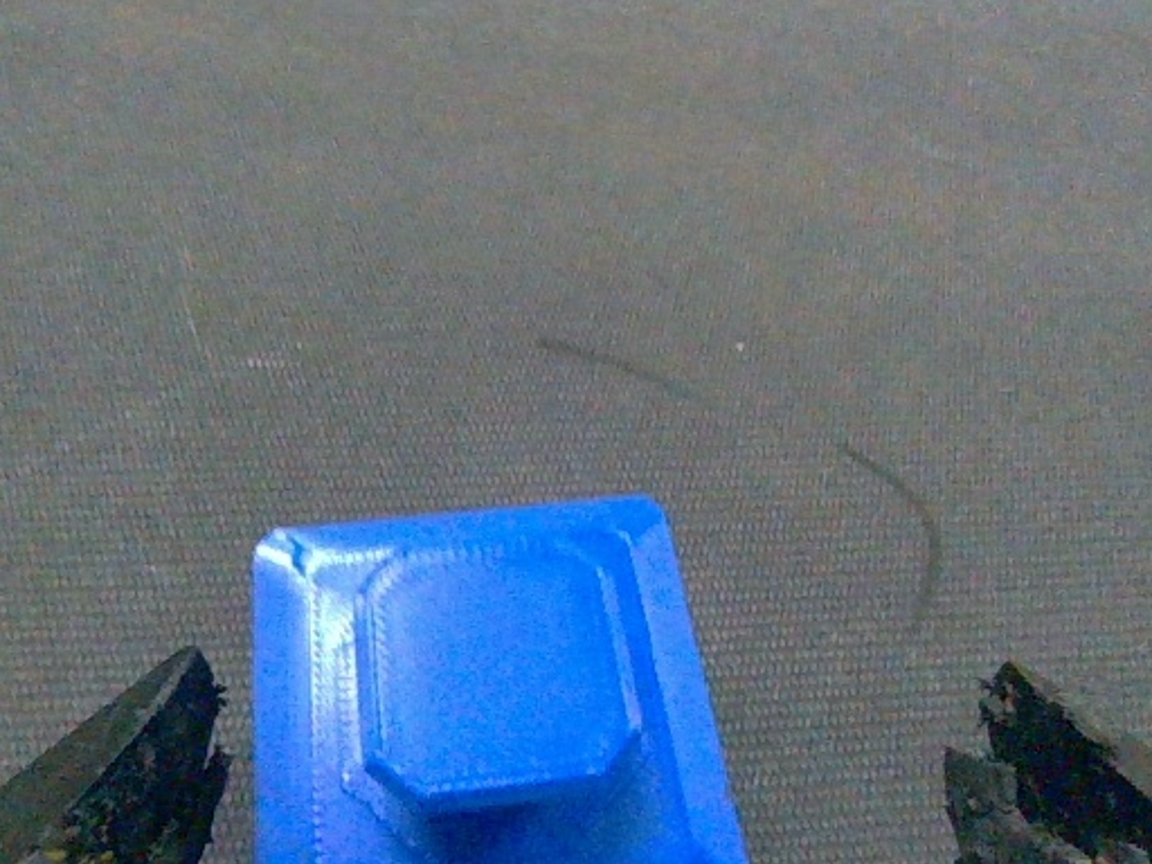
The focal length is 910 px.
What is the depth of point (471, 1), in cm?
27.9
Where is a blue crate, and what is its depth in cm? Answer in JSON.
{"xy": [493, 795], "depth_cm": 7.2}
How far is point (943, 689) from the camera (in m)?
0.167
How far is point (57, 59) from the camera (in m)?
0.244
